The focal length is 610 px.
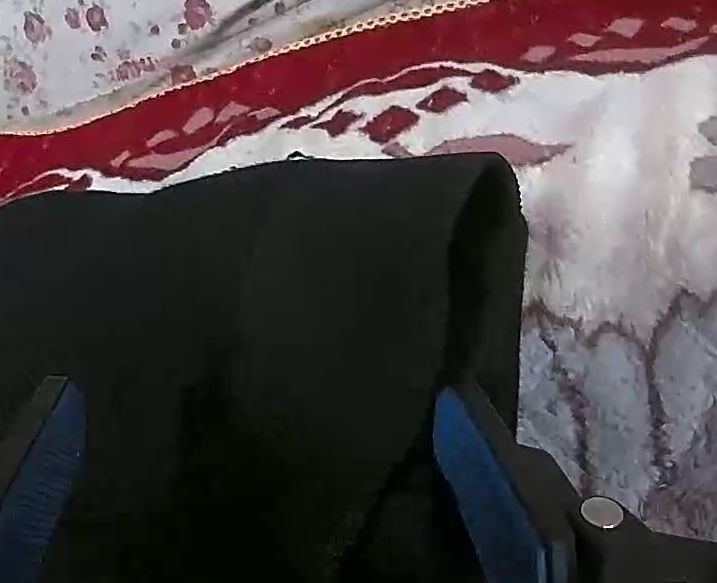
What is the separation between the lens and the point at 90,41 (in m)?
0.433

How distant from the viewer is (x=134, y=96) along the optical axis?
45.9 cm

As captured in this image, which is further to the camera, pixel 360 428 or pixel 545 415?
pixel 545 415

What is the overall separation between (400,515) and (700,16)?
327 millimetres

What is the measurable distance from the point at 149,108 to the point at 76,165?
0.074 m

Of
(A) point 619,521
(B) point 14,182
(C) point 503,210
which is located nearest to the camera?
(A) point 619,521

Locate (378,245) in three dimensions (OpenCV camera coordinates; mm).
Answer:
(5, -10, 135)

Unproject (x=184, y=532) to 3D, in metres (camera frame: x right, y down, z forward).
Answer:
(-0.038, 0.056, 0.130)

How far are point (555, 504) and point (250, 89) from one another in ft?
1.180

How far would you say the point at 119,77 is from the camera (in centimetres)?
45.0

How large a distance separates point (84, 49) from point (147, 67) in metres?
0.061

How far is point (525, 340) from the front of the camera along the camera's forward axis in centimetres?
19.4

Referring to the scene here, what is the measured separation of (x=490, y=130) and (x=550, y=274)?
0.092 metres

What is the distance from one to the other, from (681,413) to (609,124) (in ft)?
0.447

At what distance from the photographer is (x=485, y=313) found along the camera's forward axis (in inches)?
5.53

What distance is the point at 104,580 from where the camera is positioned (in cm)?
13.3

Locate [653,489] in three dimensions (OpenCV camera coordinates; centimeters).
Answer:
(8.3, 5.5, 15.0)

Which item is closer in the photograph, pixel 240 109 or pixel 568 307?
pixel 568 307

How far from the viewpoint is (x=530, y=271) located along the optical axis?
0.685 ft

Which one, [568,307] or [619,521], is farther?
[568,307]

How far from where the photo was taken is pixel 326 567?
115mm

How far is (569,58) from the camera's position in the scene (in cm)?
29.3

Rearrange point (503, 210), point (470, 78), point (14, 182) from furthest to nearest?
1. point (14, 182)
2. point (470, 78)
3. point (503, 210)
